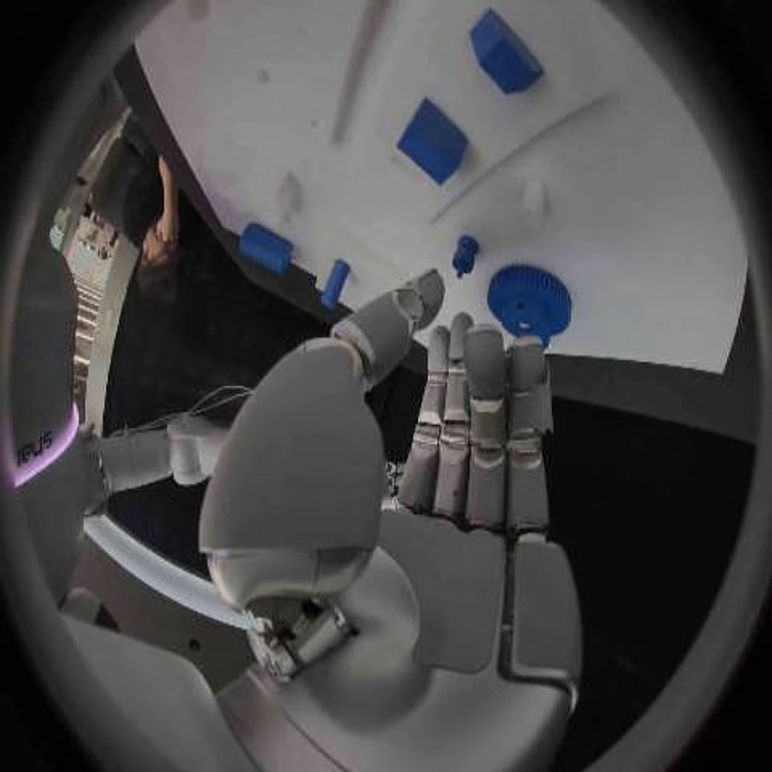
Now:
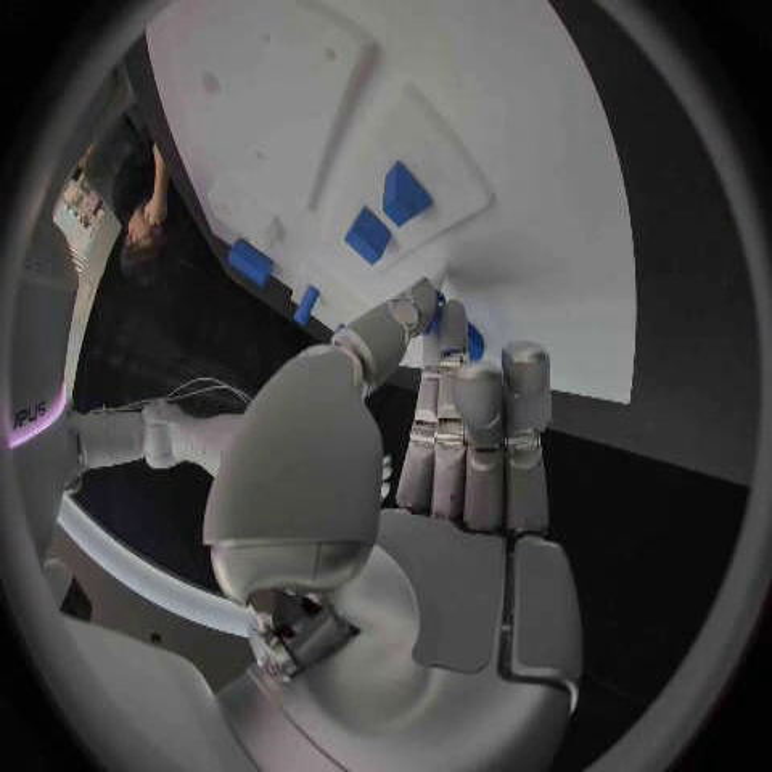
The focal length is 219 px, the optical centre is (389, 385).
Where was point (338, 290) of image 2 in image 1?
[374, 260]
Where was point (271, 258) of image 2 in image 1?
[289, 240]
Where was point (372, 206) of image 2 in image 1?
[436, 97]
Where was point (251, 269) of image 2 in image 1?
[267, 257]
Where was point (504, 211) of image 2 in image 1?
[628, 105]
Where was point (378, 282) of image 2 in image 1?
[431, 235]
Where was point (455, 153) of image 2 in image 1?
out of view
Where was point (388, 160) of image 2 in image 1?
[467, 16]
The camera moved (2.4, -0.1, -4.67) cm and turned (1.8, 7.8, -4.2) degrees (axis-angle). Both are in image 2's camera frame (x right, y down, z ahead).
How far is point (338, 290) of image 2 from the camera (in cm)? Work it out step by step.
Same point in image 1: (374, 260)
Lens distortion: too large to triangulate
Estimated depth: about 23.0 cm
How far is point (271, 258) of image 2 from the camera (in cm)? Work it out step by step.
Same point in image 1: (289, 240)
Lens distortion: too large to triangulate
Estimated depth: about 23.8 cm
